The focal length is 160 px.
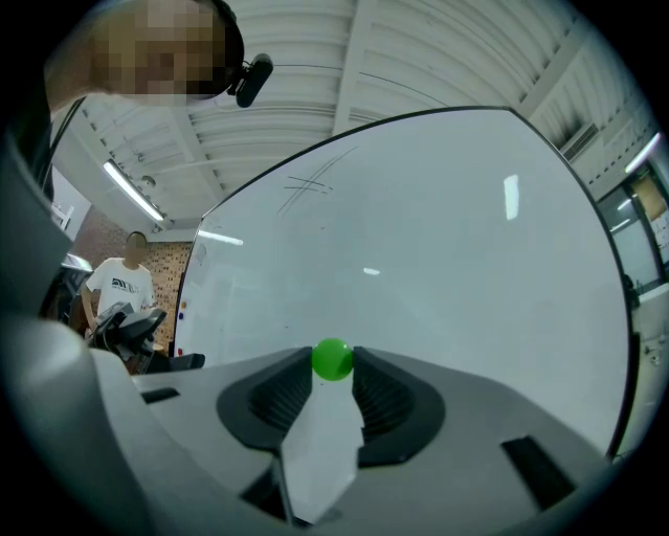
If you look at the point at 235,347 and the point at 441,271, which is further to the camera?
the point at 235,347

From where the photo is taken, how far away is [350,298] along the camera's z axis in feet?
0.652

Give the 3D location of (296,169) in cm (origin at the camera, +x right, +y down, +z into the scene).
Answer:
(-9.4, -24.7, 35.3)

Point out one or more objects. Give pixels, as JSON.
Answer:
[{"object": "green magnet", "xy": [332, 359]}, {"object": "bystander", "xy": [124, 281]}]

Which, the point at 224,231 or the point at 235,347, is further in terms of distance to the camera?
the point at 224,231

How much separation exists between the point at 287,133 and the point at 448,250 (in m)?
1.762

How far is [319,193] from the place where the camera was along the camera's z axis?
0.938 ft

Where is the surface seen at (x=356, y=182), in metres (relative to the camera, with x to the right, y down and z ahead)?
(0.038, -0.150, 0.257)

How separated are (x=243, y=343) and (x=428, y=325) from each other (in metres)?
0.296

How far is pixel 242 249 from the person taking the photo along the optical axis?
338 millimetres

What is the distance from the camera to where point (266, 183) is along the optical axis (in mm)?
396

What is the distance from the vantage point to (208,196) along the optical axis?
192.8 centimetres

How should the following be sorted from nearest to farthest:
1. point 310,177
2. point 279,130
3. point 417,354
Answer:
1. point 417,354
2. point 310,177
3. point 279,130

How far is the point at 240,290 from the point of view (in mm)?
297

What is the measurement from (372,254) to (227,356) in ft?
1.099

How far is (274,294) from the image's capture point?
0.829 ft

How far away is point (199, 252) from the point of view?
0.485m

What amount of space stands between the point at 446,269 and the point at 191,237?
11.875 feet
